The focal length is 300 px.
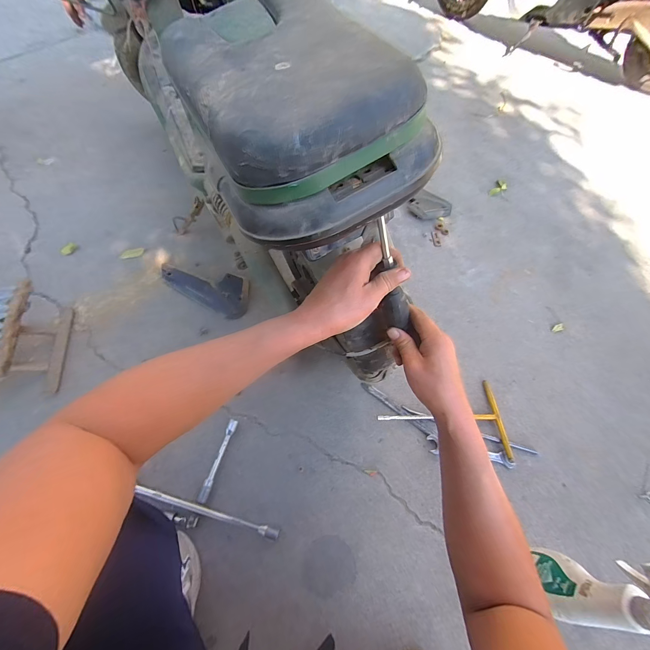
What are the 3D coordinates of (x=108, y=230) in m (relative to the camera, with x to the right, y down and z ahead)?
(-0.681, -0.298, 0.934)

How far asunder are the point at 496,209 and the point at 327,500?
3.448ft

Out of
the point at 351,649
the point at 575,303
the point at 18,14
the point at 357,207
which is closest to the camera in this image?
the point at 357,207

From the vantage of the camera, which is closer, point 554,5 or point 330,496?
point 330,496

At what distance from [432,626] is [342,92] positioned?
76.2cm

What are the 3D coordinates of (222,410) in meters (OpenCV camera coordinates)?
(-0.232, 0.193, 0.674)

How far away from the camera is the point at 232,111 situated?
0.21 m

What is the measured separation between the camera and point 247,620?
1.675ft

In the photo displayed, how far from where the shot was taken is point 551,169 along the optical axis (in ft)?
3.51

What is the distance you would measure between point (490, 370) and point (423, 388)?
522 mm

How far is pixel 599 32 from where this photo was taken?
1.22 meters

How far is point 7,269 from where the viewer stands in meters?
0.84

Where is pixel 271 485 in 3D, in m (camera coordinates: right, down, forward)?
(-0.111, 0.332, 0.613)

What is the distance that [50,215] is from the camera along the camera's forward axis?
37.49 inches

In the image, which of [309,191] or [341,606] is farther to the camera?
[341,606]

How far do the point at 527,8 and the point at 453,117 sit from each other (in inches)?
24.25

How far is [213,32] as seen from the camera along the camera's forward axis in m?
0.27

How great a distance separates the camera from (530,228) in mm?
960

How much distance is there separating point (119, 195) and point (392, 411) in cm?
109.5

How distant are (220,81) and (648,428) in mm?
1051

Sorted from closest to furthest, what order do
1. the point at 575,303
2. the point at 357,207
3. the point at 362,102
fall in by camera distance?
the point at 362,102, the point at 357,207, the point at 575,303

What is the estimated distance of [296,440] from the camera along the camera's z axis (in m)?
0.66

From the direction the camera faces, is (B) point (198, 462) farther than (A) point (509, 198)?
No
